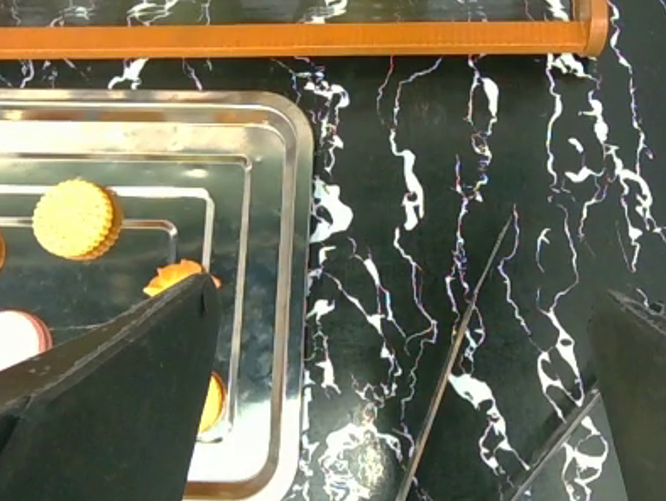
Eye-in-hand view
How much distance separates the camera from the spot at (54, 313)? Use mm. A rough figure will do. 430
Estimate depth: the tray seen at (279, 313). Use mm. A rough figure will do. 414
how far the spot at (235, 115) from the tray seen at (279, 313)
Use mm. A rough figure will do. 132
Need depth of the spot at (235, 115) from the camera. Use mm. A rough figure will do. 438
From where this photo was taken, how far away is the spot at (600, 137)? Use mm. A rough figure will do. 414
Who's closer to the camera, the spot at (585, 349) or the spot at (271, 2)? spot at (585, 349)
